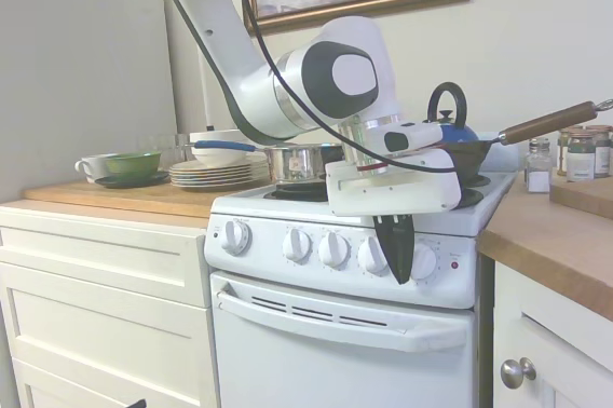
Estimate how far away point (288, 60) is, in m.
0.453
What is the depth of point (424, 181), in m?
0.498
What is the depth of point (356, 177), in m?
0.575
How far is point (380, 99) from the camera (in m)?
0.517
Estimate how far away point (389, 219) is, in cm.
55.7
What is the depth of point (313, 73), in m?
0.432
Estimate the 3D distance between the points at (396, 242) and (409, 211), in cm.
5.6
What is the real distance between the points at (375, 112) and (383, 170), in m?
0.073
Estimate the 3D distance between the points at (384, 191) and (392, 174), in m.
0.026
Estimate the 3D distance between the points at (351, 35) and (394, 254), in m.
0.282
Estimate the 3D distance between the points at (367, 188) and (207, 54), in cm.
25.5
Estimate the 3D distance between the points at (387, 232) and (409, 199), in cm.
6.9
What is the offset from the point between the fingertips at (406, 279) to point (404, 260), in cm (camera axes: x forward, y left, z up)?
-1.9, 0.5, 2.9
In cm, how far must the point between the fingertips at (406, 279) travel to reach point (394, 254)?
4.0
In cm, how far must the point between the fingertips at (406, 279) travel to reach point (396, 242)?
5.7
